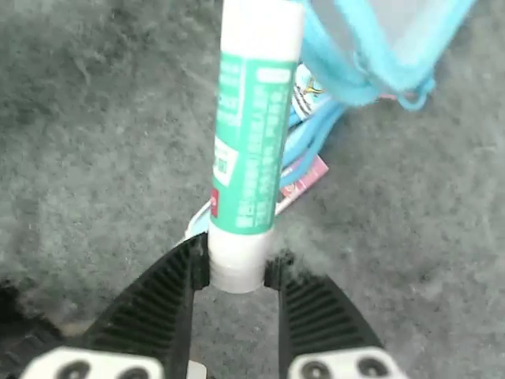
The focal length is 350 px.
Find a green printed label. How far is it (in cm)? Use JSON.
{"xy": [255, 86], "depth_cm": 9.1}
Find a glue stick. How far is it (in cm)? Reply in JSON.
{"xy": [262, 31], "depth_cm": 8.5}
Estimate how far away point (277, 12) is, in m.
0.084
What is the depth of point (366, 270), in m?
0.241
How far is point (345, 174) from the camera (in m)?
0.229
